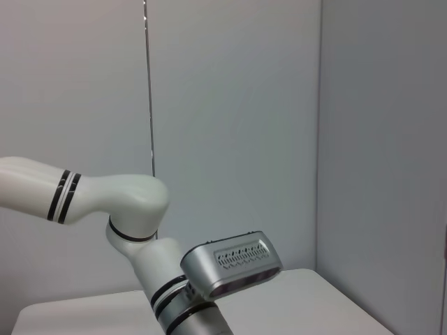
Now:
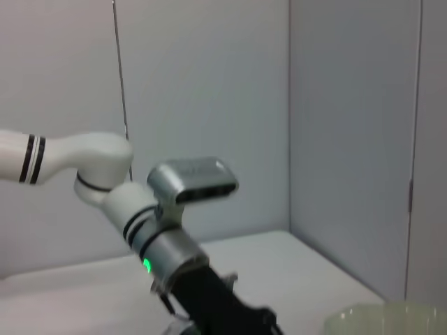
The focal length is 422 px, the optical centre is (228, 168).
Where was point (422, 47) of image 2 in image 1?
out of view
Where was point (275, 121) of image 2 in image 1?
[304, 152]
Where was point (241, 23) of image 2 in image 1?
[273, 53]
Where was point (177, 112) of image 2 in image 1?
[205, 139]
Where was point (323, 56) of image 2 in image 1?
[356, 88]
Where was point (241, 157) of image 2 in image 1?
[267, 187]
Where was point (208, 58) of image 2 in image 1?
[238, 87]
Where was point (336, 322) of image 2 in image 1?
out of view
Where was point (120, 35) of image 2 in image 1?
[153, 63]
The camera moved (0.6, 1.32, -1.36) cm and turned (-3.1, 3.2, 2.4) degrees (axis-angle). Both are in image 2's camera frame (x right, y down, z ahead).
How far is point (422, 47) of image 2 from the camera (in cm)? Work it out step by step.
In image 1: out of view, so can't triangulate
Depth by eye: about 54.5 cm
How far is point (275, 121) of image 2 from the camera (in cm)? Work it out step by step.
In image 1: (304, 152)
Lens distortion: small
With the camera's turn undone = (304, 152) rotated by (3.1, -3.2, -2.4) degrees = (279, 127)
Disparity in y = 127 - 121 = 6 px, too small to triangulate
Depth by eye: about 92.7 cm
